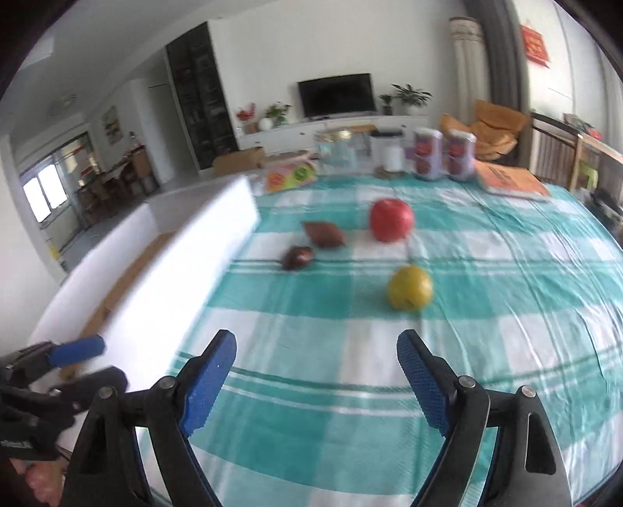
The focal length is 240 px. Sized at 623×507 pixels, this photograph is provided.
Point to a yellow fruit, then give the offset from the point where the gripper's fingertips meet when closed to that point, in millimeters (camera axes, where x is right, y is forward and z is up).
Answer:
(410, 287), offset (94, 98, 17)

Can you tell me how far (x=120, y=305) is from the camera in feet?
0.585

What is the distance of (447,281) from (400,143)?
14.60 inches

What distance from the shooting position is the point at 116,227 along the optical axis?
1.270 ft

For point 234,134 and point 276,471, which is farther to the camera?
point 234,134

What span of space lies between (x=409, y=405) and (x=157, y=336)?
0.265m

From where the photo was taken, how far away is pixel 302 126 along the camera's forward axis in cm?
246.4

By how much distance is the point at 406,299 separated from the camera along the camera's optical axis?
0.231 meters

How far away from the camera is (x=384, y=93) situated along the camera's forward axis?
212.2 cm

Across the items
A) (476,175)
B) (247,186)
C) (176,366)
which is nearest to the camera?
(176,366)

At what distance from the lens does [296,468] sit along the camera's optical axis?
0.144 metres

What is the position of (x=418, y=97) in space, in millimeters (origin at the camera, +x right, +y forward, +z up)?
(1161, 2016, 1922)

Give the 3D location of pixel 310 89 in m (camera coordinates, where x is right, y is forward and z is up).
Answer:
(-0.057, 2.241, 2.097)

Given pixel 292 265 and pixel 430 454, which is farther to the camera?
pixel 292 265

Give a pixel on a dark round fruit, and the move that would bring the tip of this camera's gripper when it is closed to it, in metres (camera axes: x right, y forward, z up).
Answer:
(298, 257), offset (-0.024, 0.183, 0.051)

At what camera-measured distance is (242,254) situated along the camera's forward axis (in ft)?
1.252

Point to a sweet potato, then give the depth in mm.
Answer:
[322,233], 341 mm

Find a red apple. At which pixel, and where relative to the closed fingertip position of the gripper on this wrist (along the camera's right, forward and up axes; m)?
[391,220], offset (0.104, 0.188, 0.102)

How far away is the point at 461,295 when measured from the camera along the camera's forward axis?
0.801 ft

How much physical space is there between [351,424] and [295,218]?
0.360m

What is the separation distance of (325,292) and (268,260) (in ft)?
0.375
